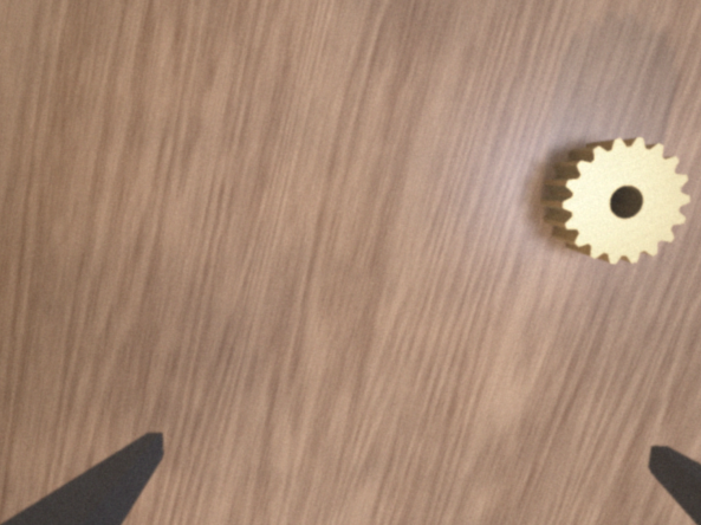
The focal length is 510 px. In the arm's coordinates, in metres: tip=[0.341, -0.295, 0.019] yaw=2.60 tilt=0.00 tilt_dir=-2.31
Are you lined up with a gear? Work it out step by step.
Gear: at (631, 202)
Going straight down, the gripper lands at: (381, 308)
Offset right in the image ≈ 0.080 m
Offset up in the image ≈ 0.041 m
Image right, in the arm's axes = (cos(yaw), sin(yaw)) = (cos(2.60), sin(2.60)) = (-0.857, 0.516)
Image up, in the arm's axes = (-sin(yaw), cos(yaw)) = (-0.516, -0.857)
Move = offset right × image right + offset up × image up = 0.080 × (-0.857, 0.516) + 0.041 × (-0.516, -0.857) = (-0.090, 0.006) m
Goal = tip + move = (0.341, -0.295) + (-0.090, 0.006) = (0.251, -0.289) m
Distance to move = √((-0.090)² + 0.006²) = 0.090 m
Lined up (within 0.02 m)? 0.090 ≥ 0.02, so no
